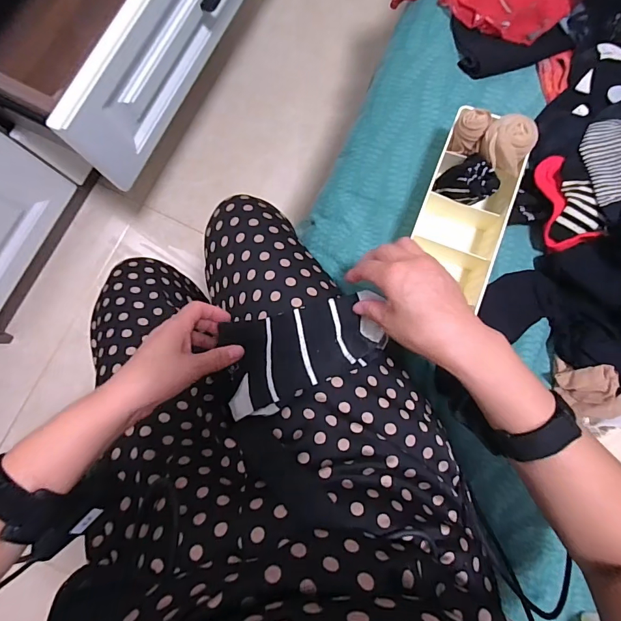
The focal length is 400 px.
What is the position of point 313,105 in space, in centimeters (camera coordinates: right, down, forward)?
(1.4, -55.1, 102.9)

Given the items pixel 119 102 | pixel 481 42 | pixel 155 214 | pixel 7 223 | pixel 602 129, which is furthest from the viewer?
pixel 155 214

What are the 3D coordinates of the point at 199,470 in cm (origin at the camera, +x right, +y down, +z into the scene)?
(-10.0, 14.5, 38.6)

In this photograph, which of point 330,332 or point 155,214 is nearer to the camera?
point 330,332

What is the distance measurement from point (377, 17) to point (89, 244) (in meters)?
0.928

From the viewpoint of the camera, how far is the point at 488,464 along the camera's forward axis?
17.75 inches

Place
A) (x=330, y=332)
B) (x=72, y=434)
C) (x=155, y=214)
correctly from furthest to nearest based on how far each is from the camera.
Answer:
(x=155, y=214) > (x=330, y=332) > (x=72, y=434)

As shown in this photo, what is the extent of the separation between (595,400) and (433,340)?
0.259m

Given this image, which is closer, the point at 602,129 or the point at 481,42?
the point at 602,129

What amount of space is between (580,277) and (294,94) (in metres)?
0.910

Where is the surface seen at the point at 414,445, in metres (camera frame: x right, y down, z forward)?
(0.102, 0.127, 0.381)

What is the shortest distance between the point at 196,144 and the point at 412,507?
3.168 feet

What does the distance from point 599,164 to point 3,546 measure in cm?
65.8

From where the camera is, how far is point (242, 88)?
1.037m

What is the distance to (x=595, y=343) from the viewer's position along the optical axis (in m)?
0.421

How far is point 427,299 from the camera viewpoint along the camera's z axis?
1.015ft

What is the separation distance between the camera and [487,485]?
1.480ft

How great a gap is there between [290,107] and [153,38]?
1.689ft

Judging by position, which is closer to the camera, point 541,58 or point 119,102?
point 541,58

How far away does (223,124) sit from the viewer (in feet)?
3.315

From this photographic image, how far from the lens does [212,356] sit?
0.378 metres

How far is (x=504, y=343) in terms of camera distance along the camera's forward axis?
0.301 metres

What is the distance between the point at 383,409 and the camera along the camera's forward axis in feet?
1.255
